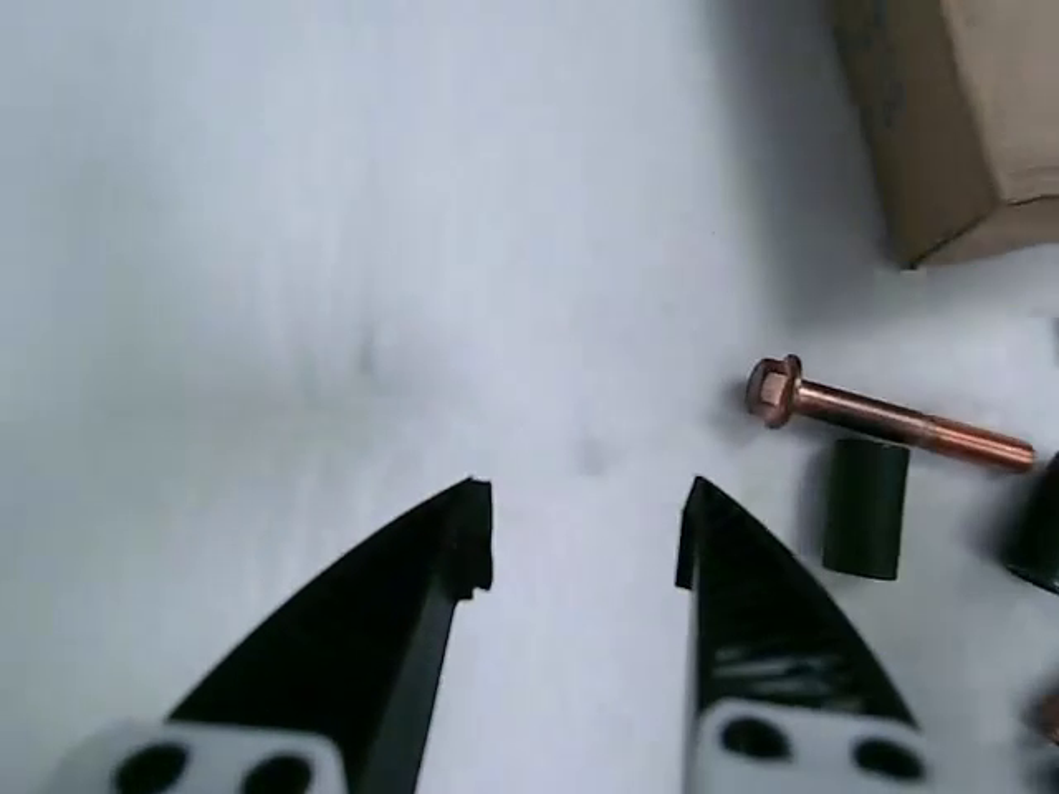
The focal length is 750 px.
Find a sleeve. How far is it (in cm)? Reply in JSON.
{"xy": [869, 505], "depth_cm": 18.8}
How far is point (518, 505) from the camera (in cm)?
21.0
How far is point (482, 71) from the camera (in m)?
0.227
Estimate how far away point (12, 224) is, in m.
0.231
